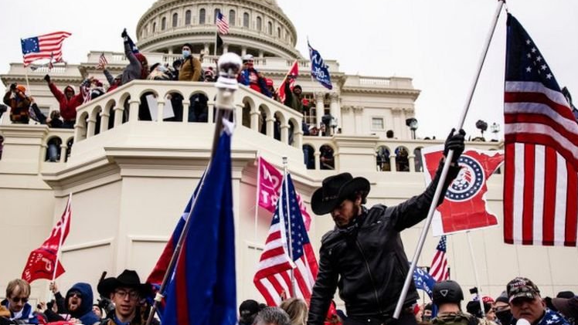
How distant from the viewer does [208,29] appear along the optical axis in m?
73.3

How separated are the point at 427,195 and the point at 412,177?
33.2 ft

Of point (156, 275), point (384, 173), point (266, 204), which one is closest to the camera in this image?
point (156, 275)

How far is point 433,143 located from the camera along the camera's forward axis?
14.5m

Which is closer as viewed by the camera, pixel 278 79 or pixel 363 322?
pixel 363 322

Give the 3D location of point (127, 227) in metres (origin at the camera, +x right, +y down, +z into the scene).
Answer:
(-3.00, 1.20, 10.11)

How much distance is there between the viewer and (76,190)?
11385 mm

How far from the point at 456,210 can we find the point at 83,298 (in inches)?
292

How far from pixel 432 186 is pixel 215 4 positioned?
77827 mm

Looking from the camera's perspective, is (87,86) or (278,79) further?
(278,79)

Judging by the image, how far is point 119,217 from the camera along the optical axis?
1022cm

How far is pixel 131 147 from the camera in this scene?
10.4 meters

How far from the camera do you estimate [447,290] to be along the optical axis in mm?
5107

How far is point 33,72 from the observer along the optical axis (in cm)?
5634

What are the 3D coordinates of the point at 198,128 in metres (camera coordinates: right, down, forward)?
(-1.83, -0.69, 11.19)

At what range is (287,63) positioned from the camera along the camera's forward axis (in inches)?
2316

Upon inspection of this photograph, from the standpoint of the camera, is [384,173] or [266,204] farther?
[384,173]

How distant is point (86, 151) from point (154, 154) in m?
2.09

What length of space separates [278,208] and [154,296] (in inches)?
160

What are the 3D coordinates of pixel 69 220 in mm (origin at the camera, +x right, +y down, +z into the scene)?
(-4243, 1123, 10508)

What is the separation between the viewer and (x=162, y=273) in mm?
4984

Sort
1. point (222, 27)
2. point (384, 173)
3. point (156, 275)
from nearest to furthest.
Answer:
point (156, 275) < point (384, 173) < point (222, 27)

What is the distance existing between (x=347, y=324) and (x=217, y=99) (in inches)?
91.6
